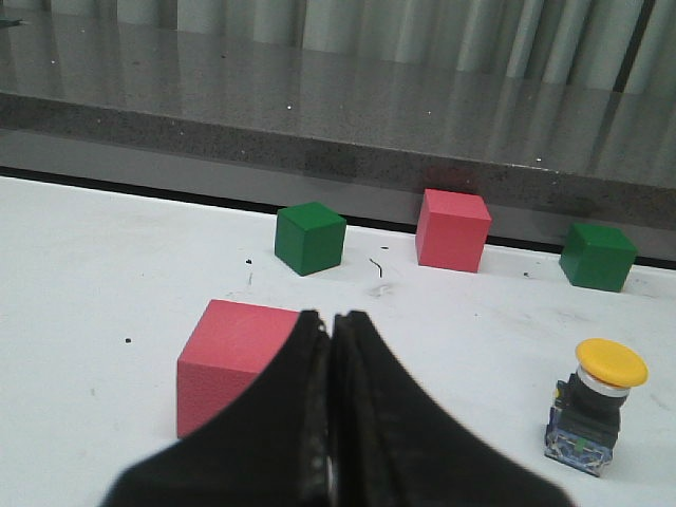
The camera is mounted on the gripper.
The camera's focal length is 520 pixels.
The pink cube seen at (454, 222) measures 7 centimetres across.
